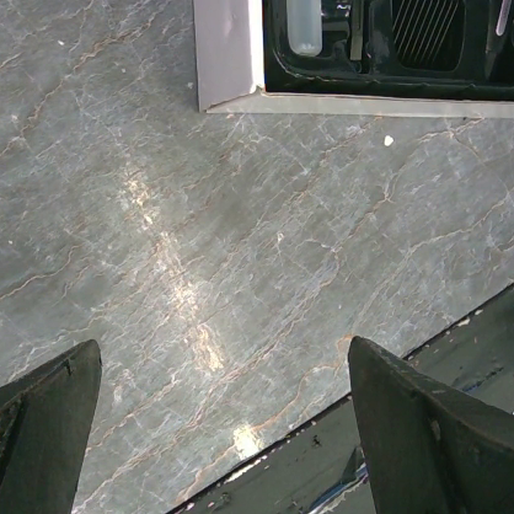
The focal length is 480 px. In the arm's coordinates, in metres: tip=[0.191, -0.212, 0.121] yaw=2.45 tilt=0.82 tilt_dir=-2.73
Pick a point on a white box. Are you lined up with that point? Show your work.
White box: at (229, 20)
Where the gripper would land if it went straight down: (132, 295)
Error right in the picture ≈ 0.032 m
Error up in the picture ≈ 0.120 m
Picture right, in the arm's axes = (cos(yaw), sin(yaw)) = (cos(2.45), sin(2.45)) = (-0.770, 0.638)
Picture up, in the arm's axes = (-sin(yaw), cos(yaw)) = (-0.638, -0.770)
Move = error right × picture right + error up × picture up = 0.032 × (-0.770, 0.638) + 0.120 × (-0.638, -0.770) = (-0.101, -0.072) m
New position = tip + move = (0.191, -0.212) + (-0.101, -0.072) = (0.090, -0.284) m
Distance to move = √((-0.101)² + (-0.072)²) = 0.124 m
Lined up (within 0.02 m)? 0.124 ≥ 0.02, so no
